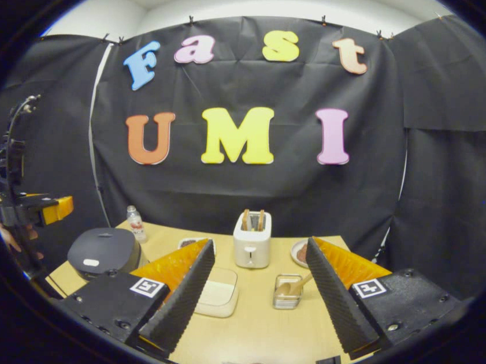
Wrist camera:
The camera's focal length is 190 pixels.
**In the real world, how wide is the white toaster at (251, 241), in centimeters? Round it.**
12 cm

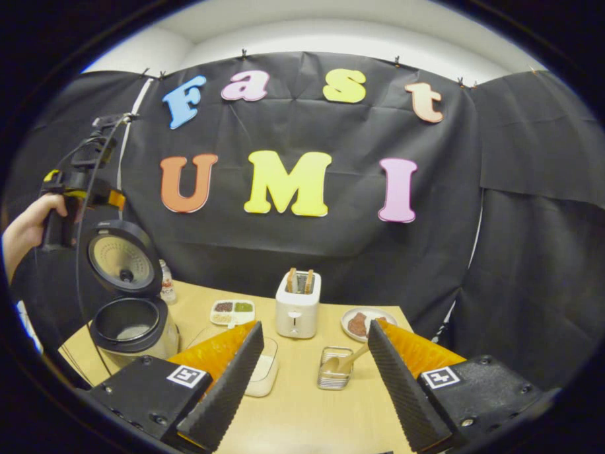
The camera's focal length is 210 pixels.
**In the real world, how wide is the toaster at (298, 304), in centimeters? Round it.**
12 cm

